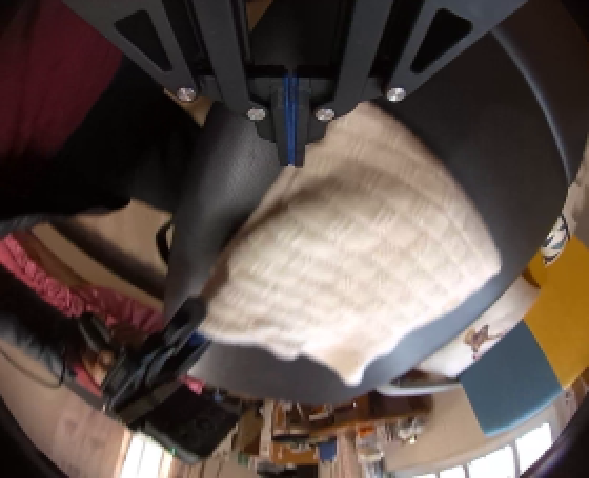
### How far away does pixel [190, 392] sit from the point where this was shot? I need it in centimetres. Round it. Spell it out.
Eighteen centimetres

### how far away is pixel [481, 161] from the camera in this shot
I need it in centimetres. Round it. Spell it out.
Nineteen centimetres

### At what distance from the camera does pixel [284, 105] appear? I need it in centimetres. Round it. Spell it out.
Seven centimetres

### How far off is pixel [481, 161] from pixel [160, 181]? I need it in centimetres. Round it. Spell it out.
Forty-four centimetres

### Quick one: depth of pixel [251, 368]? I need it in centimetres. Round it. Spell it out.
Forty-two centimetres

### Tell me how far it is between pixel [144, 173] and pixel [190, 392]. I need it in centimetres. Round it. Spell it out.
Thirty centimetres

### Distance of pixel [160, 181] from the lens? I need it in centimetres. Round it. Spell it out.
Thirty centimetres

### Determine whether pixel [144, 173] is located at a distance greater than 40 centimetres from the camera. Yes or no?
No

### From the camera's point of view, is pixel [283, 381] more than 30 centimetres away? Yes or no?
Yes

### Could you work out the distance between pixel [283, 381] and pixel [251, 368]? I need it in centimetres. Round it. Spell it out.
Nine centimetres

